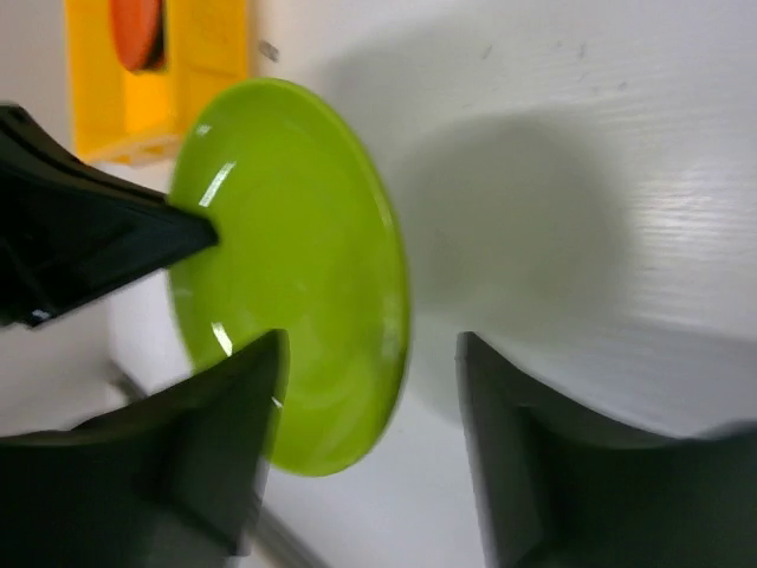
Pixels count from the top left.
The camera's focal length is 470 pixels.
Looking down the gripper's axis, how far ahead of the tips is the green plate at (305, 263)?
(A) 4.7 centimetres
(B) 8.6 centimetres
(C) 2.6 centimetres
A
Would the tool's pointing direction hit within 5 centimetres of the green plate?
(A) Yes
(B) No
A
